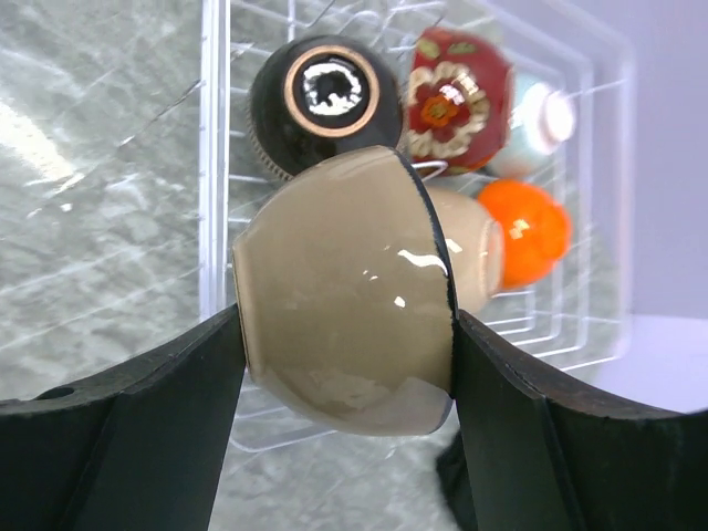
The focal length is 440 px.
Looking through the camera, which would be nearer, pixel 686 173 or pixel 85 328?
pixel 85 328

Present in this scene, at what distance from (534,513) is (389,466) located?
362mm

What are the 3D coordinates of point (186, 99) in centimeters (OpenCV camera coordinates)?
(-12.1, -11.3, 29.8)

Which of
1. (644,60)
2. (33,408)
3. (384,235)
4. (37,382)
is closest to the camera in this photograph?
(33,408)

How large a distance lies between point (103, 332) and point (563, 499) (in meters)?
0.28

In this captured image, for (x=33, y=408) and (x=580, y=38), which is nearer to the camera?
(x=33, y=408)

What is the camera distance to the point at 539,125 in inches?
16.36

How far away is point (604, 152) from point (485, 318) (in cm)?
25.8

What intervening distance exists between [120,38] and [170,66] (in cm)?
3.2

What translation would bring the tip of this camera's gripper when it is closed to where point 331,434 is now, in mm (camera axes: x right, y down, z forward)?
(-21, 127, 219)

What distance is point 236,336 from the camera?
134 mm

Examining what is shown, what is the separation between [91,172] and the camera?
266mm

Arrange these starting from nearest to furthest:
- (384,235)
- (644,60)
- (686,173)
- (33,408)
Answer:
(33,408) → (384,235) → (644,60) → (686,173)

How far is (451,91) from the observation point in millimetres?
293

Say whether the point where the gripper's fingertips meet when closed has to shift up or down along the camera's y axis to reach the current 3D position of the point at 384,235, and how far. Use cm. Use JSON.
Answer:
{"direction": "up", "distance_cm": 2.7}

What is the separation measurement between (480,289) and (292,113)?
0.17m

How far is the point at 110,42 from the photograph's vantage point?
271 mm

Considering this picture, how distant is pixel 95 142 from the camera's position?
26.8 cm

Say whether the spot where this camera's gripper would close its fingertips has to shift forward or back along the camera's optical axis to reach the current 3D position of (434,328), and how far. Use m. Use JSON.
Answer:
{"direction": "back", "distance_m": 0.020}

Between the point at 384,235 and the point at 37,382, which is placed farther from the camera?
the point at 37,382

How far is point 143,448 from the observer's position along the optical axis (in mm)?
80

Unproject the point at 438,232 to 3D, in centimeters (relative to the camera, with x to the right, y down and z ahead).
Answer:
(2.2, -0.9, 12.9)

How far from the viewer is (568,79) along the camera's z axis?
0.49m

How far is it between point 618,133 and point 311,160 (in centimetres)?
41.9

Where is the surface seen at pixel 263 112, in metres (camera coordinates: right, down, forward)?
(-0.058, -0.089, 0.255)

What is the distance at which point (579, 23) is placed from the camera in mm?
441

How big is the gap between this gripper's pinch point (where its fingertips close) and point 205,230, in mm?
191
